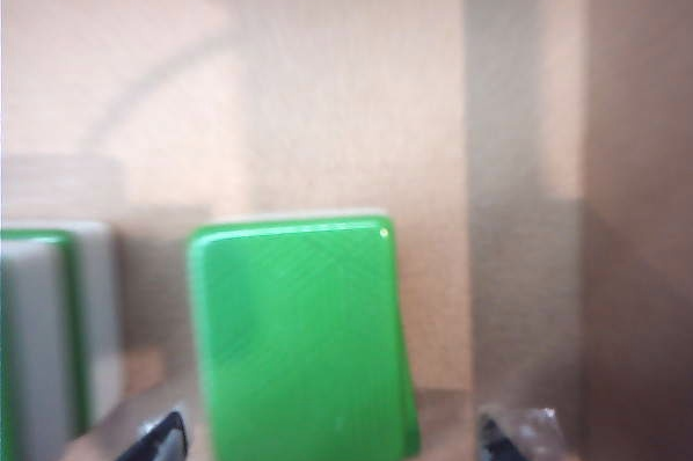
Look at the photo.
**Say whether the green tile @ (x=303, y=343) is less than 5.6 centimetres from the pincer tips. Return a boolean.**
true

